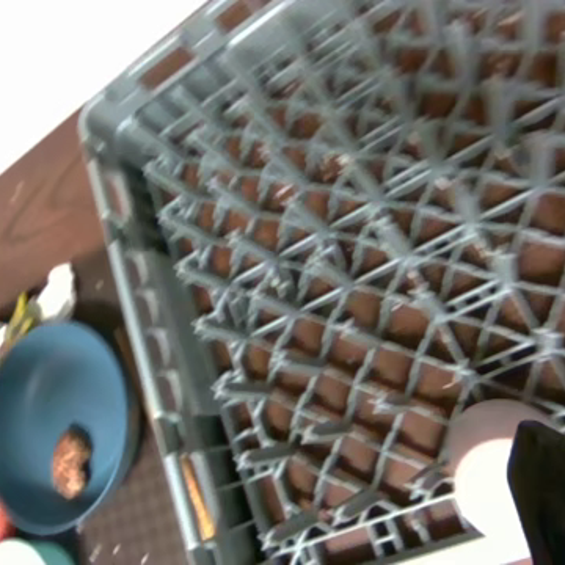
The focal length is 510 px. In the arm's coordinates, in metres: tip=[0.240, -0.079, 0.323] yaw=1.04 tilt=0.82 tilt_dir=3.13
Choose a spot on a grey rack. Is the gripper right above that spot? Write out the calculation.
Grey rack: at (262, 127)
Spot straight below the gripper: (451, 430)
Gap right in the image ≈ -0.150 m
Gap up in the image ≈ 0.279 m
Image right, in the arm's axes = (cos(yaw), sin(yaw)) = (cos(1.04), sin(1.04)) = (0.506, 0.862)
Image up, in the arm's axes = (-sin(yaw), cos(yaw)) = (-0.862, 0.506)
Move = gap right × image right + gap up × image up = -0.150 × (0.506, 0.862) + 0.279 × (-0.862, 0.506) = (-0.316, 0.012) m
Goal = tip + move = (0.240, -0.079) + (-0.316, 0.012) = (-0.076, -0.067) m
Distance to move = √((-0.316)² + 0.012²) = 0.316 m
Lined up (within 0.02 m)? 0.316 ≥ 0.02, so no
